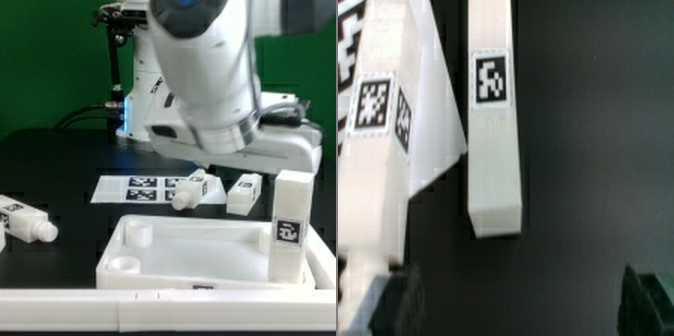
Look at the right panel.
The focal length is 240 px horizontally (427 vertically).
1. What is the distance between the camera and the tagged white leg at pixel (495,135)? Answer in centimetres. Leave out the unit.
14.6
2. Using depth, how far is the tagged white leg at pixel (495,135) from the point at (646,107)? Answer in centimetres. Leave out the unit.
11.9
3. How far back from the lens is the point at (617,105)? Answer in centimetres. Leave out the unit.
18.3
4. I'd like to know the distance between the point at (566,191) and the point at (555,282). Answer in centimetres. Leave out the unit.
3.7
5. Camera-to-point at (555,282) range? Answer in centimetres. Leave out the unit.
15.1
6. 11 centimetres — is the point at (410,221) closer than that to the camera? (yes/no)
no
